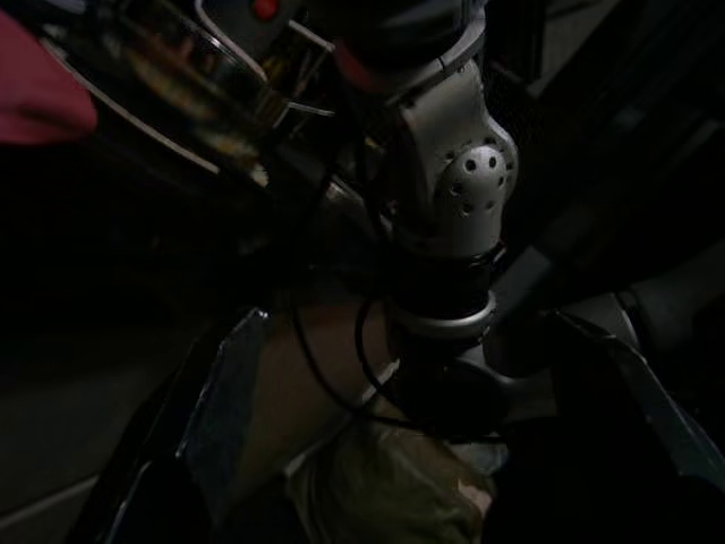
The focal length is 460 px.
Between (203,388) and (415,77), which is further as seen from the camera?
(415,77)

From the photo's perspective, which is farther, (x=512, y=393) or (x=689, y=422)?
(x=512, y=393)

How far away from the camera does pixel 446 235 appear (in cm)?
24.3

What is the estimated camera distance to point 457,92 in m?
0.210

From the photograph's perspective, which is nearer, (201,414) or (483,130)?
(201,414)

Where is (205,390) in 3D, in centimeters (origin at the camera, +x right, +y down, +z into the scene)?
(-2.6, 2.0, 7.6)

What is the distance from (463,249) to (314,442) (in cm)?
75.1

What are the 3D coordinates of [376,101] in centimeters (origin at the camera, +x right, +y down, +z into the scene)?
(0.5, -7.8, 21.2)

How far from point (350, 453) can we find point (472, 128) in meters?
0.795

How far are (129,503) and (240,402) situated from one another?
32 millimetres

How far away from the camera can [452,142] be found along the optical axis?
0.221 m

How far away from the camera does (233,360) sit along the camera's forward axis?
0.288 feet

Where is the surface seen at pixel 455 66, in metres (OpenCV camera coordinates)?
(0.040, -0.091, 0.204)

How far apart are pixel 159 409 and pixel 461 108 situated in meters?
0.188

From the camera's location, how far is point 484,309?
0.888 feet

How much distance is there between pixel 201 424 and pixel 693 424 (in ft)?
0.247

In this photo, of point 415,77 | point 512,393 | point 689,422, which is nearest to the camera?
point 689,422

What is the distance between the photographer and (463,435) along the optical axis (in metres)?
0.307

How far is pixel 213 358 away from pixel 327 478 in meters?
0.902

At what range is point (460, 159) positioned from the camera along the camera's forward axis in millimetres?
225

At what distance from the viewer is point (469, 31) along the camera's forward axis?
7.89 inches

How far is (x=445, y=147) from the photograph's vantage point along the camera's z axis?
22.2cm

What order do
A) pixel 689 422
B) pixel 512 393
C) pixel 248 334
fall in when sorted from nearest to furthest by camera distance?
pixel 689 422 < pixel 248 334 < pixel 512 393
